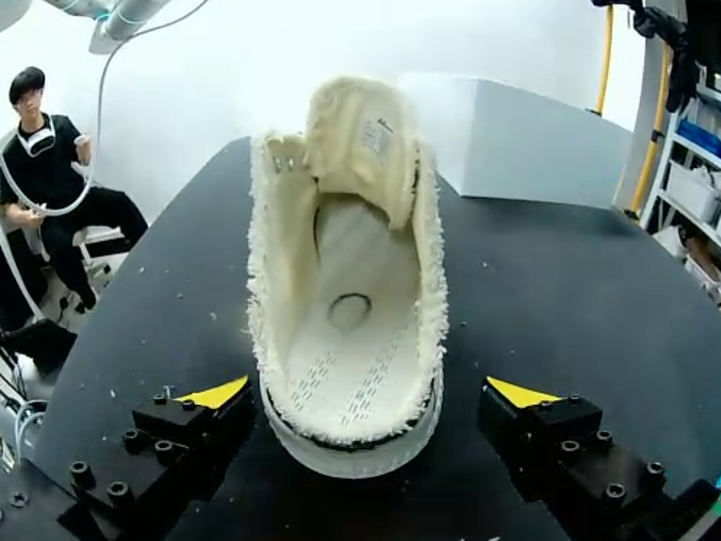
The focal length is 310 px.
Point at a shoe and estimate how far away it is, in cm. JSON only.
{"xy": [347, 277], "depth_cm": 19.2}
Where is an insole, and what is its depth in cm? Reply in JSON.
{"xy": [354, 374], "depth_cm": 13.2}
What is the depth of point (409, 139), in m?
0.139
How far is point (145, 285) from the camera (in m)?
0.194
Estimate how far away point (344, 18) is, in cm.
103.7
